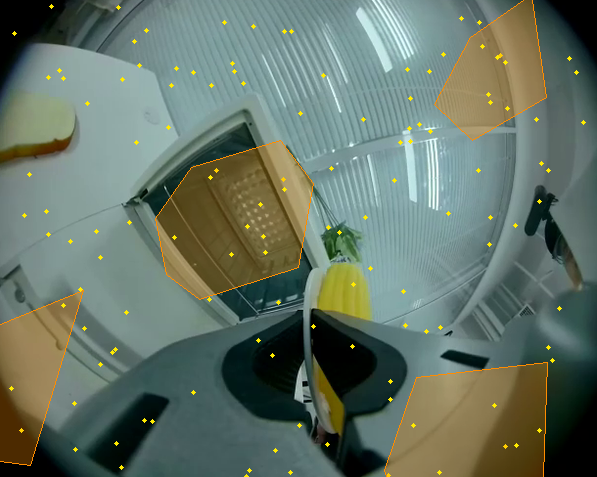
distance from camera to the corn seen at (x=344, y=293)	11.9 centimetres
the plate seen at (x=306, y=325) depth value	9.5 centimetres
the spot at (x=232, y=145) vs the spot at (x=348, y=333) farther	The spot at (x=232, y=145)
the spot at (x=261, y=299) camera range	34.5 centimetres
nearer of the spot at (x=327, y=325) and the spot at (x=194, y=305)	The spot at (x=327, y=325)
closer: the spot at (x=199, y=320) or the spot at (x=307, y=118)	The spot at (x=199, y=320)
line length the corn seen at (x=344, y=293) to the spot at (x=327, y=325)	4.4 centimetres
